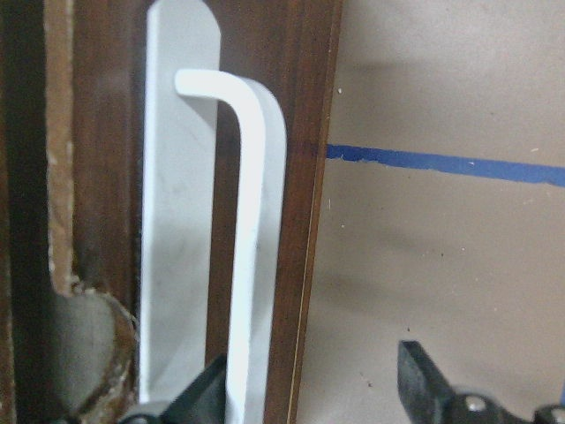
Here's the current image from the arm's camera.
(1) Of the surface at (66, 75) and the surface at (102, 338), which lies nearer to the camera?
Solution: The surface at (66, 75).
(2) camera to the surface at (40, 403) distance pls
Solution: Around 12.4 cm.
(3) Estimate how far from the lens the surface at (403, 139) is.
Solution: Around 24.8 cm.
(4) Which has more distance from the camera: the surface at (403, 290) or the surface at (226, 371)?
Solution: The surface at (403, 290).
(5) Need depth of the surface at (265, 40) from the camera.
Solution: Around 18.3 cm.
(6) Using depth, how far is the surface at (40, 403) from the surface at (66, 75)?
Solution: Around 9.7 cm.
